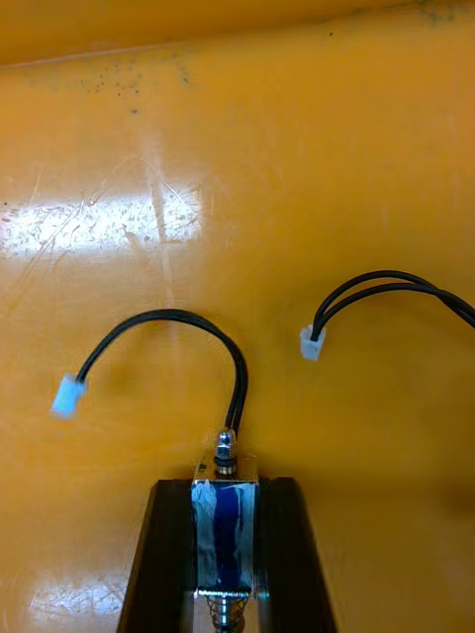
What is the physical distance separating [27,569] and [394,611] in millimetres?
103

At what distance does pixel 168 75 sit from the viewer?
9.9 cm

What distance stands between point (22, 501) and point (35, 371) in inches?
1.50

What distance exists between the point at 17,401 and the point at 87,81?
8.8cm

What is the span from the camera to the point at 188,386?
104mm

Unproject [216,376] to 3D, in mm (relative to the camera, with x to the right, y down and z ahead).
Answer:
(-3, 18, 103)

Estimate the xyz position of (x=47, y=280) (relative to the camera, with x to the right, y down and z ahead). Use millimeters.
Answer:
(-49, -7, 104)

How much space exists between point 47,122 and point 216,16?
0.165 feet

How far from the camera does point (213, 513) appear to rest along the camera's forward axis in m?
0.09

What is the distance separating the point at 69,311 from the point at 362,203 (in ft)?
0.27

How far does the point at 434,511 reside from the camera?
10.2 cm

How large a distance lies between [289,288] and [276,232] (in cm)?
1.5

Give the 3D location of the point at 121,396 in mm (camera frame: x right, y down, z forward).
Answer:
(-29, 24, 105)

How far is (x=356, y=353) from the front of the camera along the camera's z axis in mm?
101

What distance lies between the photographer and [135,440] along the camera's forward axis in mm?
106

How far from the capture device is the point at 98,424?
0.11 metres

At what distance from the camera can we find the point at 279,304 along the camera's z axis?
0.10 m

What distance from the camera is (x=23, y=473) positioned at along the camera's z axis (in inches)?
4.27
